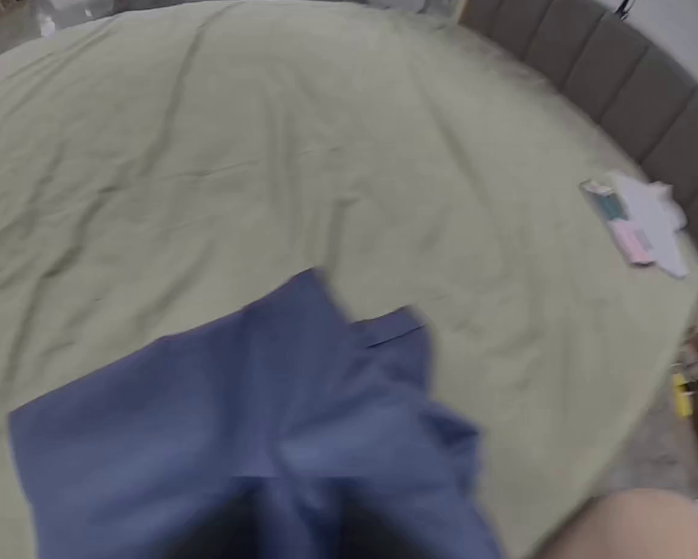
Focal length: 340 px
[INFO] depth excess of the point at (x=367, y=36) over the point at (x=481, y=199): 276 mm.
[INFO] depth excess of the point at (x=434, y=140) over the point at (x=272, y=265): 167 mm.
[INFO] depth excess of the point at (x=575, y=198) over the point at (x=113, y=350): 279 mm.
